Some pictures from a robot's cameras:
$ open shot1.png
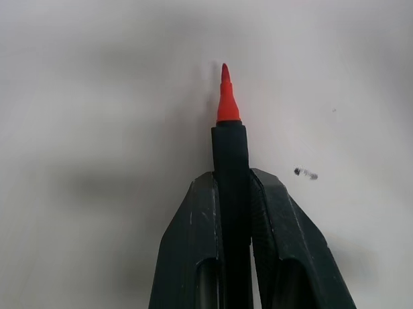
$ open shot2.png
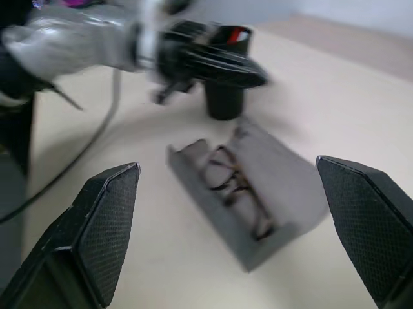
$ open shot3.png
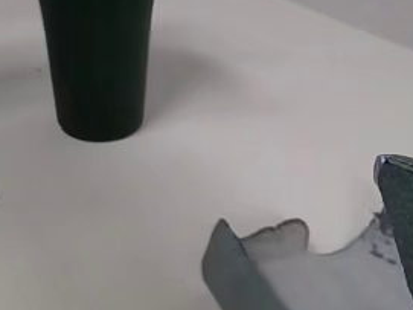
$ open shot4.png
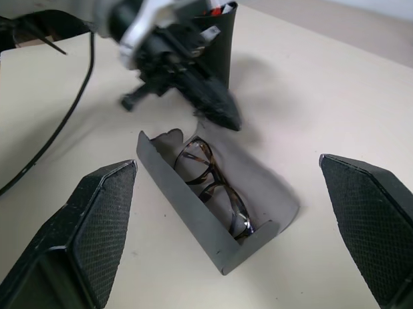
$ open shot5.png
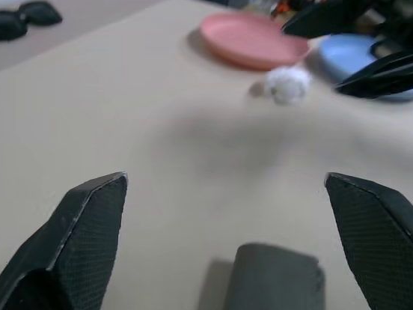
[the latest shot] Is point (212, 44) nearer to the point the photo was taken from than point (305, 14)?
No
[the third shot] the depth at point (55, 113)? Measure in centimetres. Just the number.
42.8
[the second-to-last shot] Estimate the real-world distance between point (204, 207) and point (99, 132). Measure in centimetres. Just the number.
19.8
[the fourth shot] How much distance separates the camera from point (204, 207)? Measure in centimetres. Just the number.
21.0
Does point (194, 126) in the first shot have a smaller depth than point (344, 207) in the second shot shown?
No
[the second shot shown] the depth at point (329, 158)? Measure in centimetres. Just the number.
9.5
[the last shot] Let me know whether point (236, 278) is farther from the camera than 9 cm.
Yes
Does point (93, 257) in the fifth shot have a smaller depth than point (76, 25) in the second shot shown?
Yes
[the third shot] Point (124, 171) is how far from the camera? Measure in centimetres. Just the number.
37.1
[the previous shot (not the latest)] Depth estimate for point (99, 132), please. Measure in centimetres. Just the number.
33.7
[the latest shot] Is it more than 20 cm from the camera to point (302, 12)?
Yes
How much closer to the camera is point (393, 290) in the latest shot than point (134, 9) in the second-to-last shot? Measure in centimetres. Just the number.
13.5
